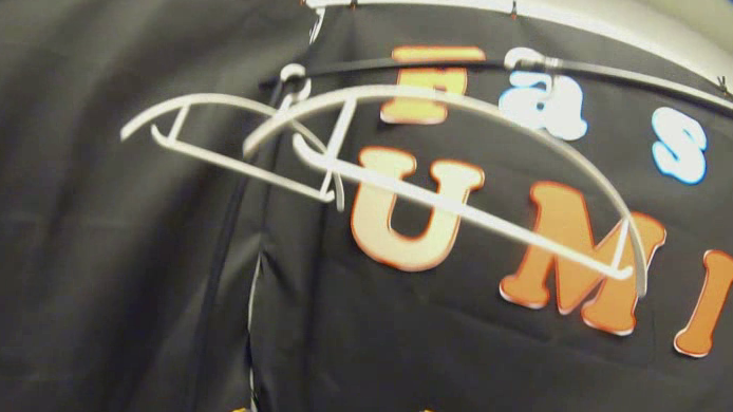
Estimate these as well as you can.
Report the depth value at the surface at column 386, row 44. [inches]
38.1
The surface at column 186, row 319 — depth? [inches]
33.2
Does the surface at column 454, row 281 appear closer to the camera than the surface at column 358, row 58 in this picture? Answer yes or no.
Yes.
How far back from the lens is the surface at column 530, row 349? [inches]
25.0
Guess how far the surface at column 491, row 171 is from the lens. [inches]
28.8
Tell me how far into the scene the surface at column 110, row 258 sits, measured from the camera. [inches]
24.9
